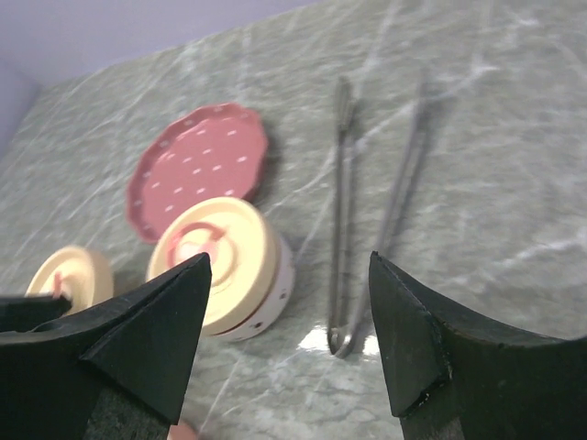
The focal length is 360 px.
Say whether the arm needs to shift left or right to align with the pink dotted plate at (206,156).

left

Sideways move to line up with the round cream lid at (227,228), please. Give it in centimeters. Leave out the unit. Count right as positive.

-5.8

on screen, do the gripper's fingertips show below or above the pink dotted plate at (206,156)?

below

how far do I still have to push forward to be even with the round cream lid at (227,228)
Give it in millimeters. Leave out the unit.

108

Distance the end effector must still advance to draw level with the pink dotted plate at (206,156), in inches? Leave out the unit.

10.2

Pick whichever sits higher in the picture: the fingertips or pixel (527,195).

pixel (527,195)

